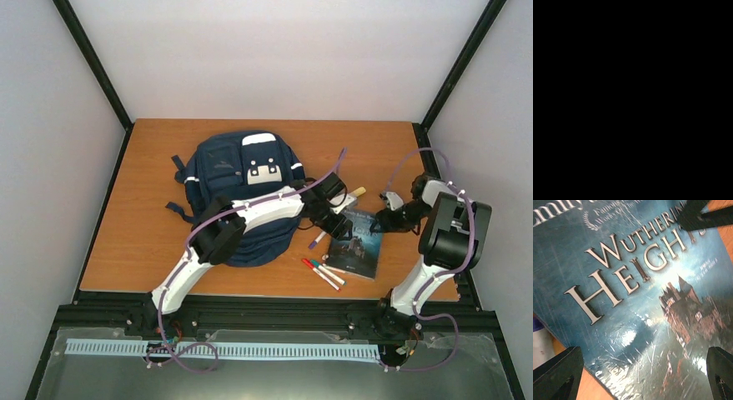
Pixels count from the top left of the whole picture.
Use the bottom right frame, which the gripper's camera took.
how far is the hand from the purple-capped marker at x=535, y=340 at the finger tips 6.4 centimeters
